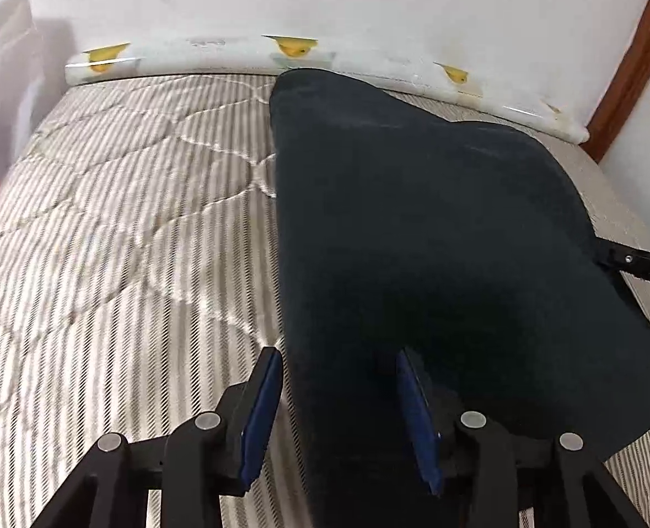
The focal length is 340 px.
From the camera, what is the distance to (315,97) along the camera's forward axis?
25.8 cm

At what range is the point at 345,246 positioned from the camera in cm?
16.2

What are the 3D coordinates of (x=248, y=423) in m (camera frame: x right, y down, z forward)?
(-0.020, 0.041, 0.079)

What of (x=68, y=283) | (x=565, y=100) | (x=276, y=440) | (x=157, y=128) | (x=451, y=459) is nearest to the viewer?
(x=451, y=459)

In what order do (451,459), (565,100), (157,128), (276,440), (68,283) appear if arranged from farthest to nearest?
(565,100), (157,128), (68,283), (276,440), (451,459)

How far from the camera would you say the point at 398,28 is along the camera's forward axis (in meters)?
0.387

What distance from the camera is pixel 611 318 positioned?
160 millimetres

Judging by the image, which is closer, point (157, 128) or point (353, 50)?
point (157, 128)

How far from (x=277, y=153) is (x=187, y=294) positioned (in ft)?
0.340

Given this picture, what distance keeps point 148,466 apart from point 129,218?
0.594 ft

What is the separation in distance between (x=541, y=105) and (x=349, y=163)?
0.515m

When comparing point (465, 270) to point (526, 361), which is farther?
point (465, 270)

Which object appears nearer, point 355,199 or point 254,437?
point 254,437

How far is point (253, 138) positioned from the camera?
0.914 feet

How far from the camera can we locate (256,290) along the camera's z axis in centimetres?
18.8

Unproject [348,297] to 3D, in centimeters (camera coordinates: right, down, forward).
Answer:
(1.0, 1.5, 14.6)

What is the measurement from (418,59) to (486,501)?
516 mm

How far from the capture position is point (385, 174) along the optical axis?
19.6 cm

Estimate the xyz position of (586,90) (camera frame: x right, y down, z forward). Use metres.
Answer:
(0.540, -0.369, 0.478)

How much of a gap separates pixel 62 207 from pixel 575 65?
0.795 m

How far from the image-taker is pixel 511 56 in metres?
0.427

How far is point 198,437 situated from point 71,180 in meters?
0.248

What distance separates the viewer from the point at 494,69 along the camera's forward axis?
447mm
